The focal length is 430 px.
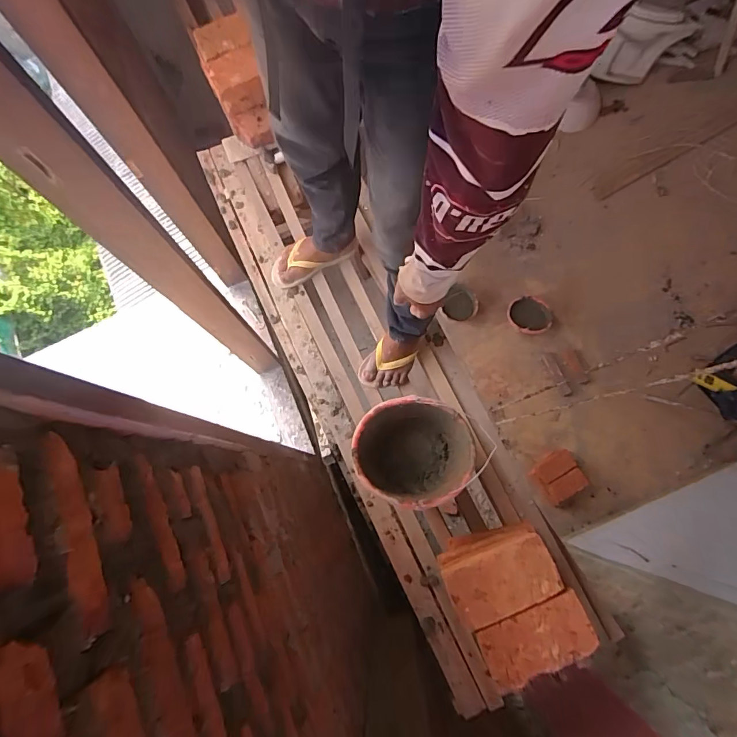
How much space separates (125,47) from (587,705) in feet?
9.766

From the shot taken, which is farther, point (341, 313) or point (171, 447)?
point (341, 313)

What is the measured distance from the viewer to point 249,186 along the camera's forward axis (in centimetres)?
136.2

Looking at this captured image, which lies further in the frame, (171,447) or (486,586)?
(486,586)

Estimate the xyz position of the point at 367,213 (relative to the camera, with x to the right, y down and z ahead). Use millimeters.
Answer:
(-2, -447, 1231)

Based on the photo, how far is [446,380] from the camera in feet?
3.759

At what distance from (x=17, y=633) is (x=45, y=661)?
0.103 ft

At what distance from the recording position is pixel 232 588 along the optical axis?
0.687 meters

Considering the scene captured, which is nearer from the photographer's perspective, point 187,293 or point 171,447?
point 171,447

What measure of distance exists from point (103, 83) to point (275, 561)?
55.96 inches

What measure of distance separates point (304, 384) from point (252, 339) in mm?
350

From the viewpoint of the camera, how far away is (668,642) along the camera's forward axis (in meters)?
1.202

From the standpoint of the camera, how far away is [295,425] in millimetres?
2448

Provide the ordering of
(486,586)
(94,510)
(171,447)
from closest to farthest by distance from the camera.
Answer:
(94,510)
(171,447)
(486,586)

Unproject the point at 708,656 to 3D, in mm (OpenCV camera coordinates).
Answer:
(871, 737, 1090)

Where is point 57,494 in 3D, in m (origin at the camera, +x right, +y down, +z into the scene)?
(-0.292, 0.118, 0.399)

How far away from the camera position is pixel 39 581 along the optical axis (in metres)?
0.344

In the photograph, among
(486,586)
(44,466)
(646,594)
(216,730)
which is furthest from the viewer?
(646,594)

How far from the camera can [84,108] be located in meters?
1.270

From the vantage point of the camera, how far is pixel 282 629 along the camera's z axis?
851 millimetres

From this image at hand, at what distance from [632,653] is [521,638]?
0.698 m

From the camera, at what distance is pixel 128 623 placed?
413mm

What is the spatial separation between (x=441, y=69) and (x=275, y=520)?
104.5 centimetres
